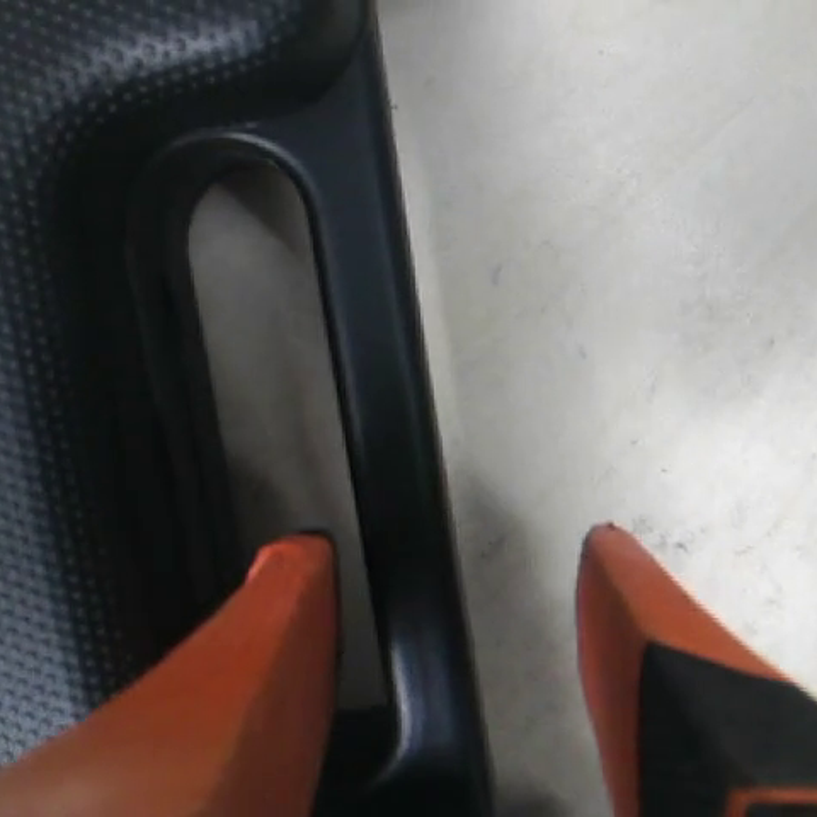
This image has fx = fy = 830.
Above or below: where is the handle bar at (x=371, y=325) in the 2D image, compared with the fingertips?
Above

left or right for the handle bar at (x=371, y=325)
Left

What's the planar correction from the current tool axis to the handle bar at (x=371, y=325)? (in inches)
Left: 0.5 inches / up: 1.5 inches

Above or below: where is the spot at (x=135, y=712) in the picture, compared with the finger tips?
Below

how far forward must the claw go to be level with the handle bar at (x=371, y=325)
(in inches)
Roughly 0.4 inches

